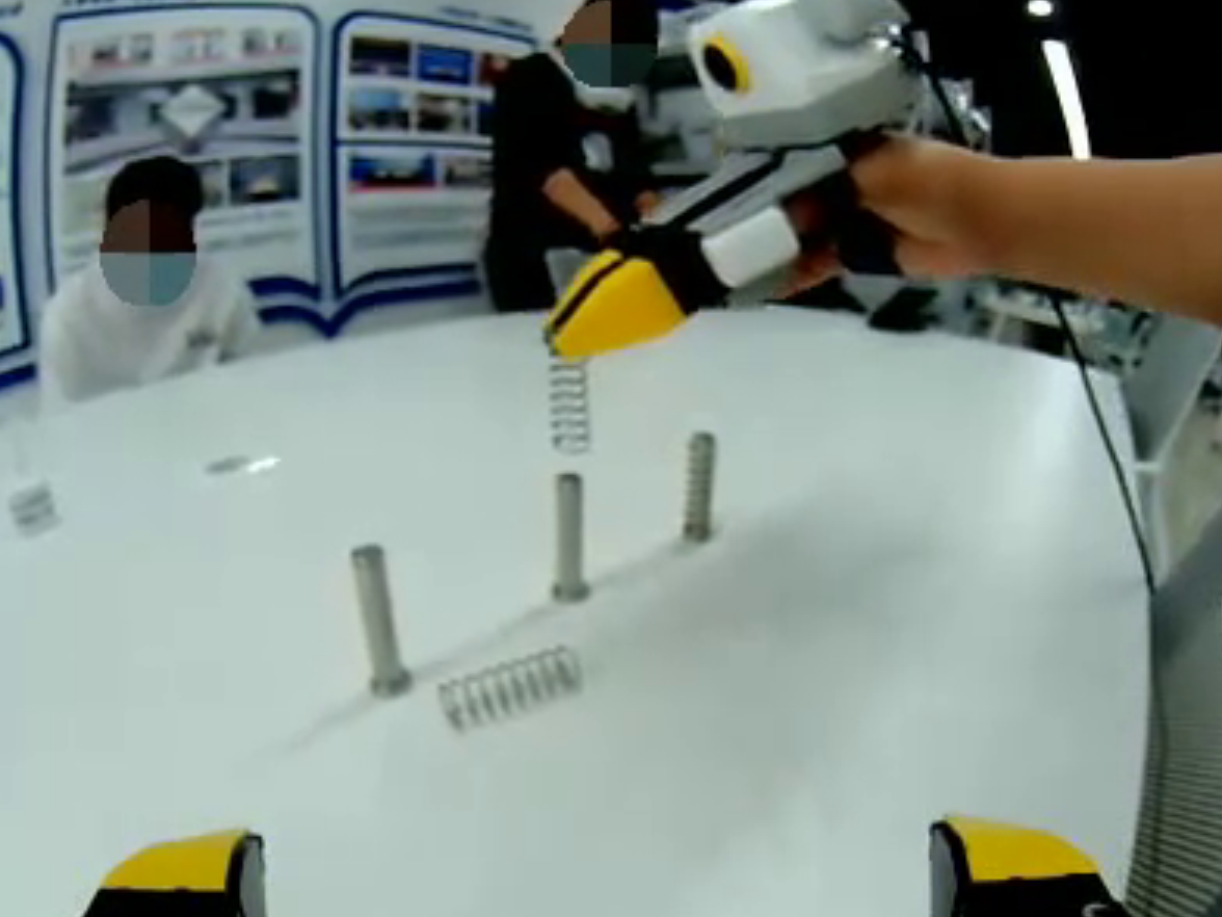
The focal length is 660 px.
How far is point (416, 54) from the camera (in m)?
2.026
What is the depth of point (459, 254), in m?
2.536
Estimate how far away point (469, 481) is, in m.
0.448
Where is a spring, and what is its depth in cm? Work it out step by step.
Location: (487, 697)
Endpoints: (443, 710), (577, 668)
Span in the image = √((577 - 443)² + (710 - 668)²) = 140 px
Actual span ≈ 5.5 cm
Distance from the camera = focal length × actual span / span in the image = 660 × 5.5 / 140 = 25.9 cm
